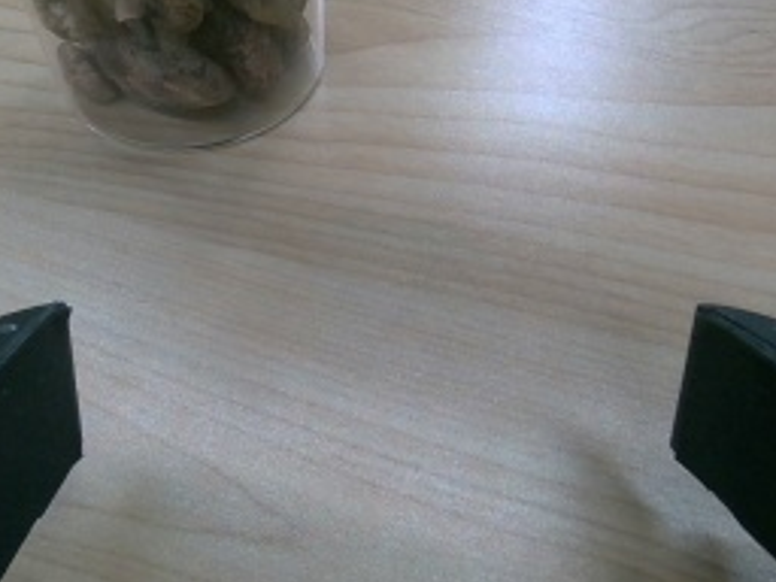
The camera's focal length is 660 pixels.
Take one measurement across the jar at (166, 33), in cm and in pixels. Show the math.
Actual span: about 5.9 cm
Endpoints: (40, 33), (322, 33)
Span in pixels = 322 - 40 = 282 px
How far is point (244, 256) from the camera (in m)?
0.13
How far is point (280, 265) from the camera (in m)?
0.13
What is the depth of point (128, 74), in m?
0.13
